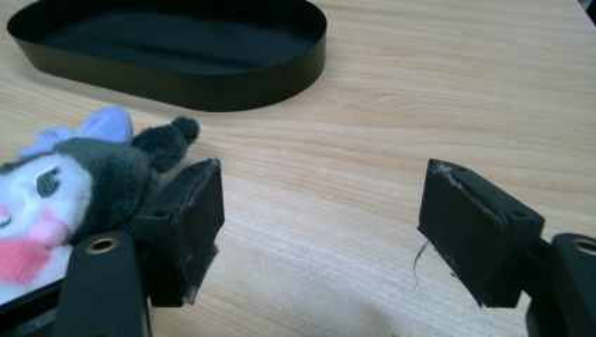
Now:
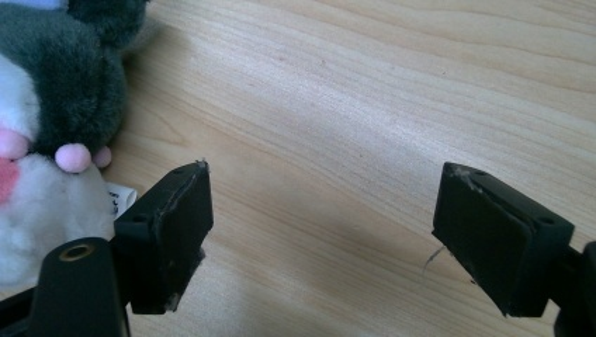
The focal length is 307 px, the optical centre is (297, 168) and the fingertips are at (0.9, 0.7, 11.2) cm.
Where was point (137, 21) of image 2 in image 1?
[180, 153]
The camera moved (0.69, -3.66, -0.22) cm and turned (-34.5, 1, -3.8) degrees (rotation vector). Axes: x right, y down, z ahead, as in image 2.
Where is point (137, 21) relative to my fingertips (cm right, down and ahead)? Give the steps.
Same point in image 1: (180, 153)
Lens distortion: small
With the camera's turn undone = (180, 153) rotated by (34.5, -1, 3.8) degrees = (150, -78)
Parallax in y = -78 - 21 = -99 px
Pixels from centre = -78 - 168 = -246 px
Depth = (focal length · move down - pixels from centre · move ahead) / parallax = (307 · (-3.66) - (-246) · (-0.22)) / (-99) = (-1123.62 - 54.12) / (-99) = -1177.74 / (-99) = 11.9 cm
Right of the camera = (x - centre x) · depth / focal length = (137 - 297) · 11.9 / 307 = -6.2 cm
Down from the camera = (y - centre y) · depth / focal length = (21 - 168) · 11.9 / 307 = -5.7 cm
From the fingertips = (right, down, depth) - fingertips = (-6.2, -5.7, 11.9) - (0.9, 0.7, 11.2) = (-7.1, -6.4, 0.7) cm
Between the fingers? no
